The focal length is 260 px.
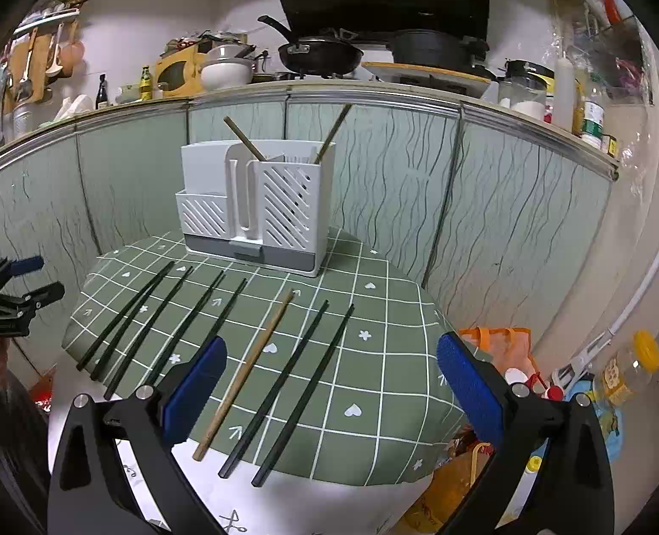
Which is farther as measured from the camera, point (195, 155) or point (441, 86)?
point (441, 86)

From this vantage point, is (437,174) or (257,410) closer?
(257,410)

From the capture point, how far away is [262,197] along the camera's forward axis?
0.33m

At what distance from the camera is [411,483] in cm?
19.5

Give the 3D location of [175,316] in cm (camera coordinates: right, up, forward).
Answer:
(-19.5, -6.2, 28.7)

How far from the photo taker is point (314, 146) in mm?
357

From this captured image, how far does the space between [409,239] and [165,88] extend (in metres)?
1.30

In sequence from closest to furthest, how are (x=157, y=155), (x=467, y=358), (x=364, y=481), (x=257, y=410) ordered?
(x=467, y=358) < (x=364, y=481) < (x=257, y=410) < (x=157, y=155)

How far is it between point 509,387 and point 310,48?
3.181 ft

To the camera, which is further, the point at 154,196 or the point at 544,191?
the point at 154,196

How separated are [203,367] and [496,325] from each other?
771mm

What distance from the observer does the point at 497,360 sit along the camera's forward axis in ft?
1.72

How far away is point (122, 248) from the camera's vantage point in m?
0.40

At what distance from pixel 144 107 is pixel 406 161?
834mm

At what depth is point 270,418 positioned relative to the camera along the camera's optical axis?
0.20 metres

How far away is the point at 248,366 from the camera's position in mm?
242

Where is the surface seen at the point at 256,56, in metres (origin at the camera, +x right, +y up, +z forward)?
(-0.404, 1.169, 1.060)

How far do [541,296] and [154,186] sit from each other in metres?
1.27

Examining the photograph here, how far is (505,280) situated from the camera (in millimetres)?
566

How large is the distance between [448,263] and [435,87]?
578 mm

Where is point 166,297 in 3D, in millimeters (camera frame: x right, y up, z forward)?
(-222, -42, 306)

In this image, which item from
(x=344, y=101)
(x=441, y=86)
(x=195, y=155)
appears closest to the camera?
(x=195, y=155)

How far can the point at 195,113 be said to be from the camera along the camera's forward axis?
28.86 inches
